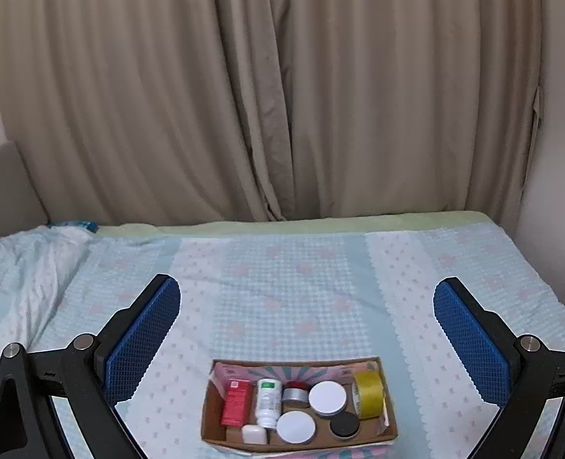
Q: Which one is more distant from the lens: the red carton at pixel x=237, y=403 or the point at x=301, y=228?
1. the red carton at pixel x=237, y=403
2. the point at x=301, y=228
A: 2.
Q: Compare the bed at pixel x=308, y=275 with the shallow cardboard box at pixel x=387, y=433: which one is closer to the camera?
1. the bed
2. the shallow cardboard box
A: 2.
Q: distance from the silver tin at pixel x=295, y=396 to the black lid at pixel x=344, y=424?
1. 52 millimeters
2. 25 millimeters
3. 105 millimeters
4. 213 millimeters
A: 3.
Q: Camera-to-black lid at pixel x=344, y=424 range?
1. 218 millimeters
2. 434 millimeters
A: 2.
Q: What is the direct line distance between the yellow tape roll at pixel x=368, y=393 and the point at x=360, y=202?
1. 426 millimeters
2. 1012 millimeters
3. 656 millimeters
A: 3.
